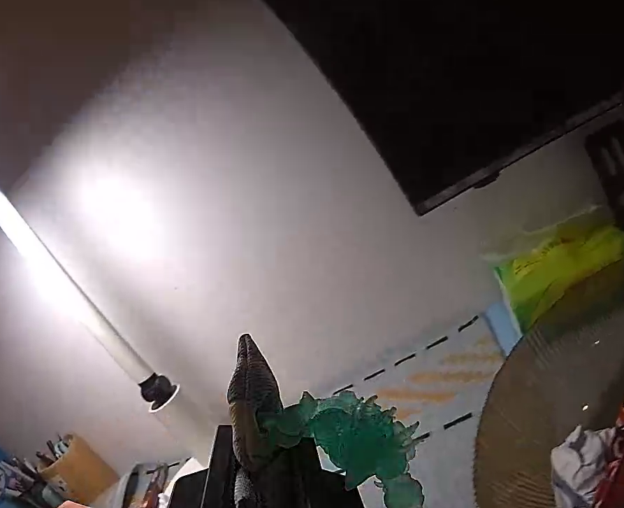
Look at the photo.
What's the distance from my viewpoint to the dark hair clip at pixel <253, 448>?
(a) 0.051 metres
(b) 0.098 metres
(b) 0.098 metres

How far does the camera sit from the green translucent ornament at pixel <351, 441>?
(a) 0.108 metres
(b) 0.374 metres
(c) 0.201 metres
(a) 0.108 metres

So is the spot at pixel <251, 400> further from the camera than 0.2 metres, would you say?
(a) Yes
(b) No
(b) No

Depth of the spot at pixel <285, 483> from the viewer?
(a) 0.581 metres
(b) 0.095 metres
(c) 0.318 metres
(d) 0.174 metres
(b) 0.095 metres

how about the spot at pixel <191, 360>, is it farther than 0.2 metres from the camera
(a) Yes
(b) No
(a) Yes

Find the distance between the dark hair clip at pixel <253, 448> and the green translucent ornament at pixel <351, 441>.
0.028 metres.

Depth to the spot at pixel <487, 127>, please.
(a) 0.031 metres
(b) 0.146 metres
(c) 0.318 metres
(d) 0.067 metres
(c) 0.318 metres

